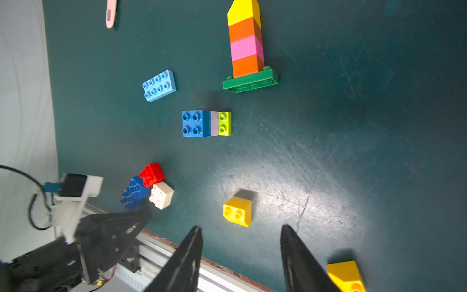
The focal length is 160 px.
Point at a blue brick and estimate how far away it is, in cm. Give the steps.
Location: (159, 86)
Opposite edges: (154, 76), (163, 95)
Apparent size = sqrt((163 - 154)^2 + (95 - 76)^2) = 21 px
Actual size: about 3.4 cm
Distance = focal length * actual size / apparent size = 160 * 3.4 / 21 = 25.9 cm
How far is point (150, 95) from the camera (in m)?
0.29
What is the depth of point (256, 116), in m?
0.23
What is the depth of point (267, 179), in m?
0.23
